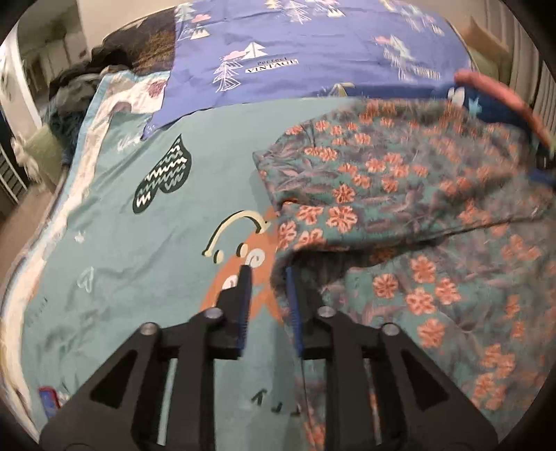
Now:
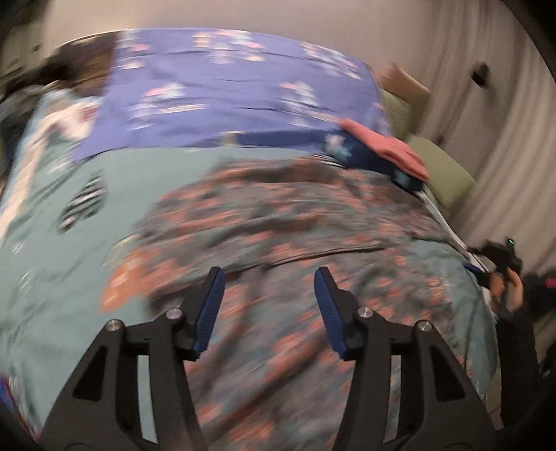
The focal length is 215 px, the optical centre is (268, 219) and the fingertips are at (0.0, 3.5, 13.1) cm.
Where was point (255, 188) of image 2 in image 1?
[411, 130]
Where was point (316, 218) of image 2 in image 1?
[489, 175]
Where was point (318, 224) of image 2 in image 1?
[496, 182]
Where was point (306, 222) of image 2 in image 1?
[484, 178]
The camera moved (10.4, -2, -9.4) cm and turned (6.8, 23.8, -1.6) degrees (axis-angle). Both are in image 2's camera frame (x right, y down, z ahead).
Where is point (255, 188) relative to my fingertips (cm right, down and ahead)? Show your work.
Match in image 1: (411, 130)
Lens distortion: too large to triangulate
Estimated depth ~ 36.7 cm
Right of the camera = (x - centre x) * depth / focal length = (255 - 268) * 36.7 / 215 = -2.2 cm
Down from the camera = (y - centre y) * depth / focal length = (188 - 219) * 36.7 / 215 = -5.3 cm
Offset = (right, down, depth) - fingertips = (-2.2, -5.3, 36.7) - (0.0, 3.5, 13.1) = (-2.2, -8.8, 23.6) cm
Is that point where the fingertips would close? no
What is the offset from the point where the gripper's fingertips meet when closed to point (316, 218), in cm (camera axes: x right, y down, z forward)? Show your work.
Match in image 1: (489, 175)
Lens distortion: too large to triangulate
Estimated depth ~ 32.8 cm
Right of the camera = (x - centre x) * depth / focal length = (316 - 268) * 32.8 / 215 = 7.3 cm
Down from the camera = (y - centre y) * depth / focal length = (218 - 219) * 32.8 / 215 = -0.2 cm
Offset = (right, down, depth) - fingertips = (7.3, -0.2, 32.8) - (0.0, 3.5, 13.1) = (7.3, -3.7, 19.7) cm
Is that point where the fingertips would close? no
